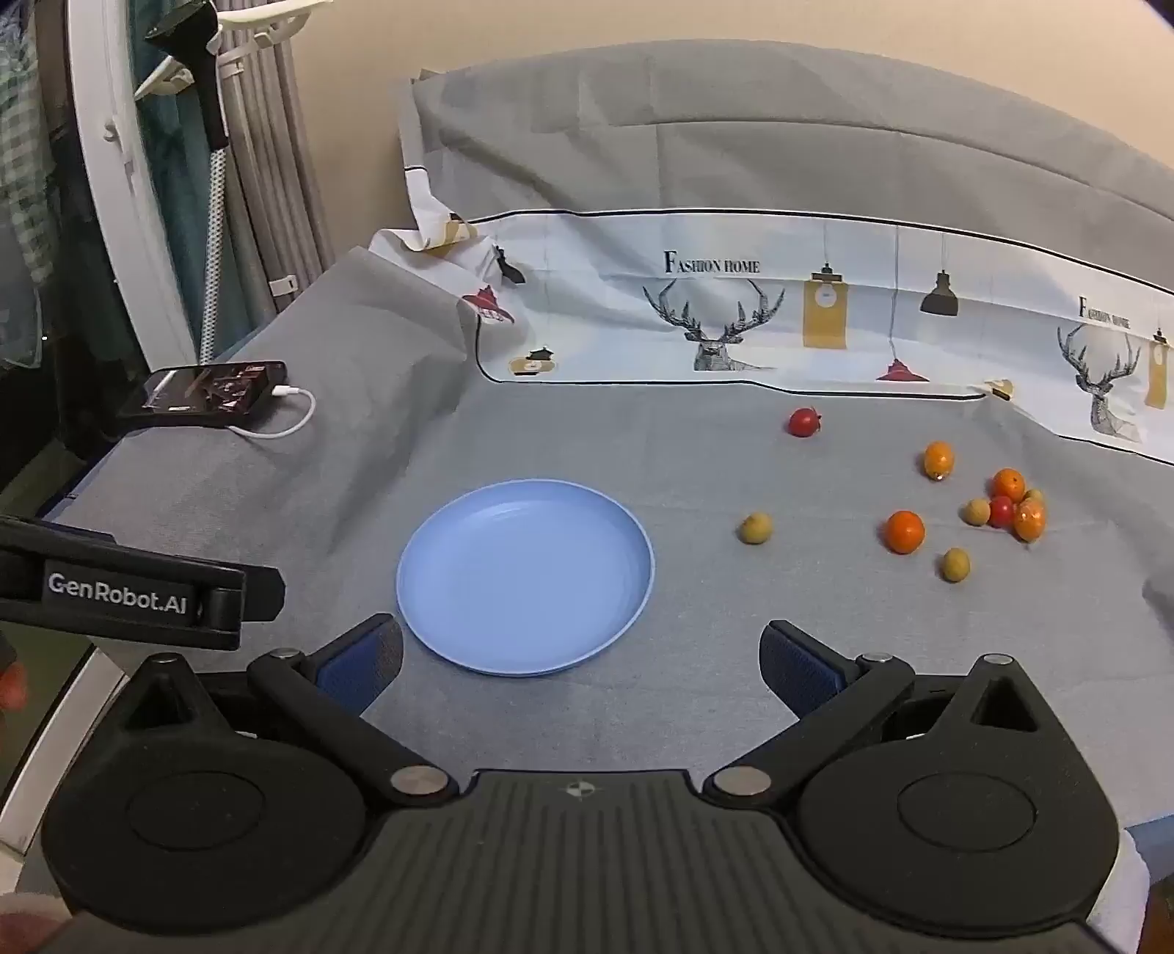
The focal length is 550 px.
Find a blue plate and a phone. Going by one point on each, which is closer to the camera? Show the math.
Blue plate: at (523, 577), depth ≈ 42.7 cm
Phone: at (202, 395), depth ≈ 36.3 cm
Comparison: 36.3 < 42.7
Closer to the camera: phone
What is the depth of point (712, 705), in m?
0.338
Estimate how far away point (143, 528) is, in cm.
28.1
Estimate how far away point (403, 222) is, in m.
0.935
